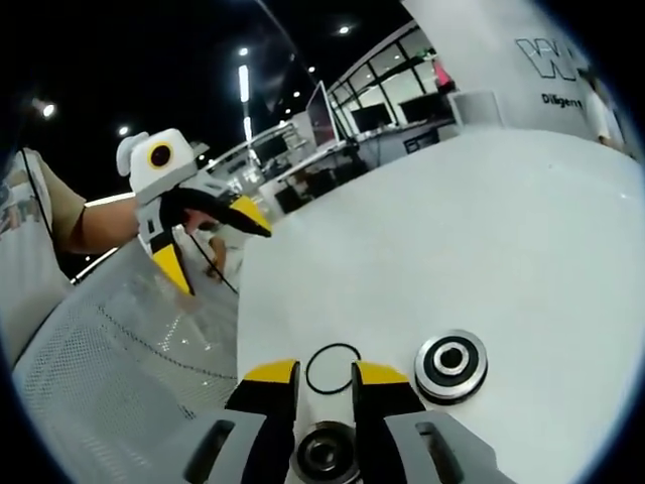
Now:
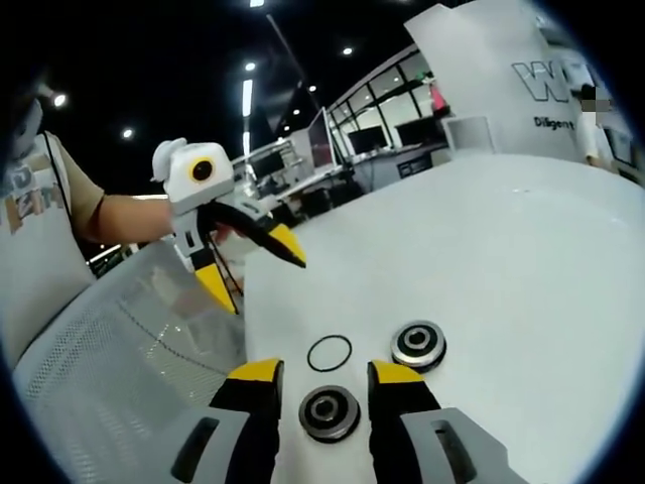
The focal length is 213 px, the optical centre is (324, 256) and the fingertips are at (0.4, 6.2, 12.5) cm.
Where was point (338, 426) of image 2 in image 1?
[341, 478]
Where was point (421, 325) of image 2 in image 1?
[455, 337]
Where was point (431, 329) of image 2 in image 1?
[469, 343]
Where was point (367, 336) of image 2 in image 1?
[378, 344]
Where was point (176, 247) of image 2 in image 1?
[140, 237]
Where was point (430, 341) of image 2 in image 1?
[470, 362]
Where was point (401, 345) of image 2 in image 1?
[429, 367]
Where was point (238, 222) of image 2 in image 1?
[201, 203]
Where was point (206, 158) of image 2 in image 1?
[163, 143]
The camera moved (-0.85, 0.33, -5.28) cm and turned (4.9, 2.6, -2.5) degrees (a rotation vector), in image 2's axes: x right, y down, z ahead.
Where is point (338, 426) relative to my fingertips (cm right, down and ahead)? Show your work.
Match in image 1: (341, 478)
Lens distortion: too large to triangulate
Estimated depth ≈ 10.3 cm
Right of the camera ≈ 0.8 cm
Down from the camera ≈ 10.7 cm
Offset = (right, down, depth) - fingertips = (0.8, 10.7, 10.3) - (0.4, 6.2, 12.5) = (0.4, 4.5, -2.2) cm
Between the fingers? no
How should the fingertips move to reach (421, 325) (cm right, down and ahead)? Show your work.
Match in image 1: (455, 337)
Lens distortion: too large to triangulate
Estimated depth ≈ 15.0 cm
Right of the camera ≈ 7.6 cm
Down from the camera ≈ 5.4 cm
Offset = (right, down, depth) - fingertips = (7.6, 5.4, 15.0) - (0.4, 6.2, 12.5) = (7.2, -0.8, 2.5) cm
Between the fingers? no
